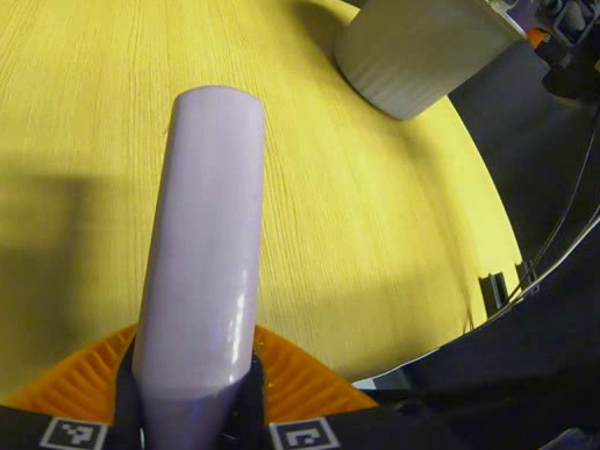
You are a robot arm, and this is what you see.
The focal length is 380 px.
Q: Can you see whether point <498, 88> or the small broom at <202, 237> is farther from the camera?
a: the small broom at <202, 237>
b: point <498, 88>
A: b
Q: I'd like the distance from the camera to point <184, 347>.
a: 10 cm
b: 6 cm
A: a
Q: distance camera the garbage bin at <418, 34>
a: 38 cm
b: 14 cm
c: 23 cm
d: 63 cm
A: a
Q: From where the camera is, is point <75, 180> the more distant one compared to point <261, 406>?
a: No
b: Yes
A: b
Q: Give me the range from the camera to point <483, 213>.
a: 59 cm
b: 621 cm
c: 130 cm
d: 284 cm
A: a
